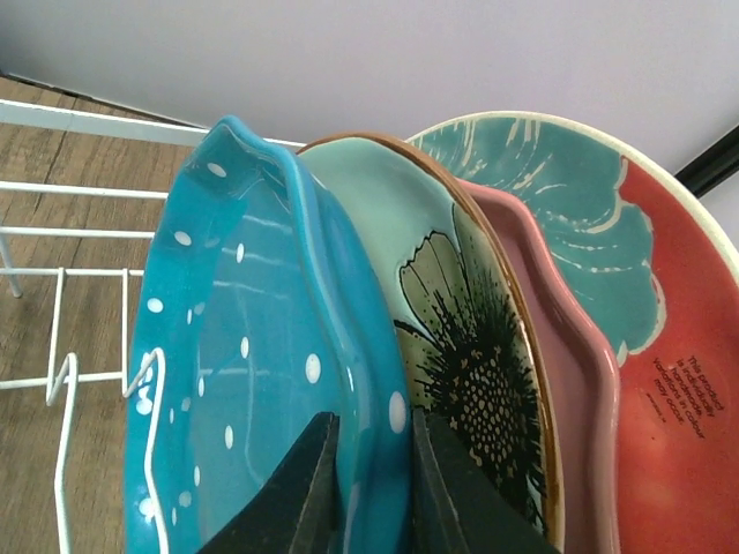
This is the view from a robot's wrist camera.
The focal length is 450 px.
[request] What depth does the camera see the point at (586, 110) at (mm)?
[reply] Approximately 455 mm
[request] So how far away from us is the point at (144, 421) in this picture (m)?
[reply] Approximately 0.201 m
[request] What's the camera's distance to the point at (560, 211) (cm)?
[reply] Approximately 14.9 cm
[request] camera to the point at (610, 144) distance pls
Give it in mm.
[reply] Approximately 127 mm
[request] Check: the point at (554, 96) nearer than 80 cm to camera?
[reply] Yes
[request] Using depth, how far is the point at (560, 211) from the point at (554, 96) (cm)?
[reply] Approximately 35.0 cm
